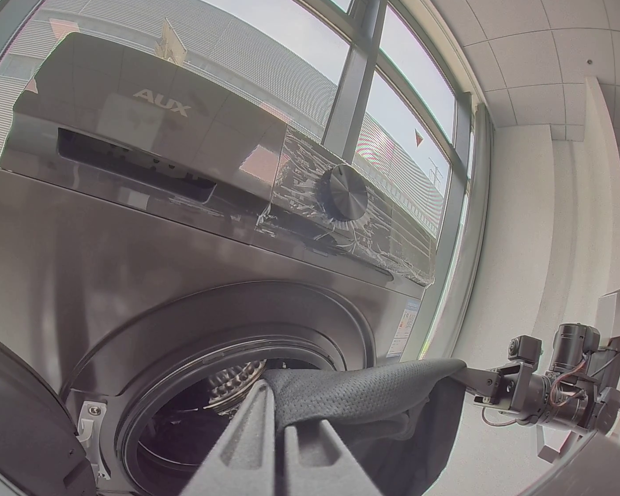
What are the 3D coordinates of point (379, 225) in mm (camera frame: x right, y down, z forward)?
(90, -29, 295)

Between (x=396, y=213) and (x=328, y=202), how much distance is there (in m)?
0.146

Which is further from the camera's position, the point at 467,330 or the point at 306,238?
the point at 467,330

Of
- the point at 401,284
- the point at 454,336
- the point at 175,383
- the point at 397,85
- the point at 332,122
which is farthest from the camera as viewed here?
the point at 454,336

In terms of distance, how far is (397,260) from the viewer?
1.059 feet

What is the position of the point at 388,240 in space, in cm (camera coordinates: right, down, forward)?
(10.6, -1.1, 30.7)

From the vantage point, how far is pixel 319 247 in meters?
0.233

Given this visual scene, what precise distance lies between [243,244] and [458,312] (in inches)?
90.36

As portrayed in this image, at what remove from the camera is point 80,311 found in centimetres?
11.3

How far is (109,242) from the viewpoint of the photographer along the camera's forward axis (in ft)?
0.402

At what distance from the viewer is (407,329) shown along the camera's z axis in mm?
409

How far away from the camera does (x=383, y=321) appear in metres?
0.344

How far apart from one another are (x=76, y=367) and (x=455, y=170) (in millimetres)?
2577

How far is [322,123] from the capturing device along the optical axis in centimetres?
104.4

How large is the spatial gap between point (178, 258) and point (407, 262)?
1.020ft

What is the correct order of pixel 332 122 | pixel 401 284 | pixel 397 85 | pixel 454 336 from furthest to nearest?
pixel 454 336 → pixel 397 85 → pixel 332 122 → pixel 401 284

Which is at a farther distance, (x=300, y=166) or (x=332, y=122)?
(x=332, y=122)

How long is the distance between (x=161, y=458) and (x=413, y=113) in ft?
6.849

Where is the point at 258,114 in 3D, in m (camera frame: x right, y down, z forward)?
(-0.042, -0.119, 0.183)

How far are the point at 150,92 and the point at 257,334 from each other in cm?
23.4

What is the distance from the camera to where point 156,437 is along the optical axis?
28.9 centimetres

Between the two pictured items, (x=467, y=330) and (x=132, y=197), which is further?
(x=467, y=330)

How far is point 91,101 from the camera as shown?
3.72 inches
